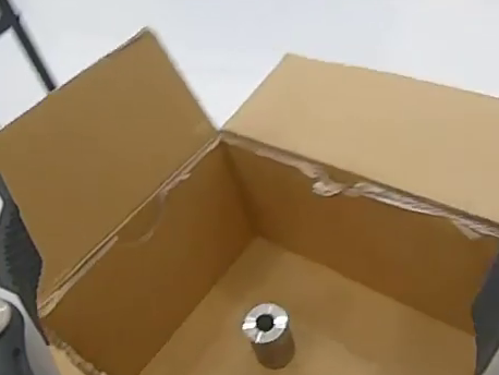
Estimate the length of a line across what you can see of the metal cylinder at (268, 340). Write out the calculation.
True size ≈ 5.9 cm
Edge pixels: (260, 304), (276, 369)
Size in pixels = sqrt((276 - 260)^2 + (369 - 304)^2) = 67 px
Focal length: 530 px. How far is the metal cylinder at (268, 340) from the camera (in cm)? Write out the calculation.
Depth = focal length * true size / size in pixels = 530 * 5.9 / 67 = 46.7 cm
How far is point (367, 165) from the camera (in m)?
0.431
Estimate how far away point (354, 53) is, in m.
1.931
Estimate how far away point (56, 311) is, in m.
0.406
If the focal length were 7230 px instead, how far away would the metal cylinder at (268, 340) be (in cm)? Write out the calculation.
Depth = focal length * true size / size in pixels = 7230 * 5.9 / 67 = 636.7 cm
